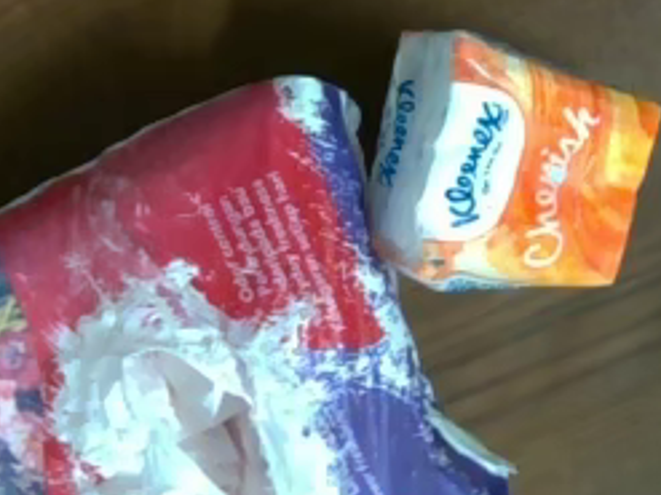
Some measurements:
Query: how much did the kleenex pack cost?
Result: can't tell from the photo
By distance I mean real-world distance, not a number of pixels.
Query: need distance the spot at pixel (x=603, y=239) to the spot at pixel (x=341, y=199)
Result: 7.8 cm.
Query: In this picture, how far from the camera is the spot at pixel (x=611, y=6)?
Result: 24.4 cm.
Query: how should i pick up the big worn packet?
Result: grip it gently by a less damaged part, since it's torn and scuffed and could rip further.
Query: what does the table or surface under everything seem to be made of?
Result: it looks like dark brown wood, or something with a wood-like grain.
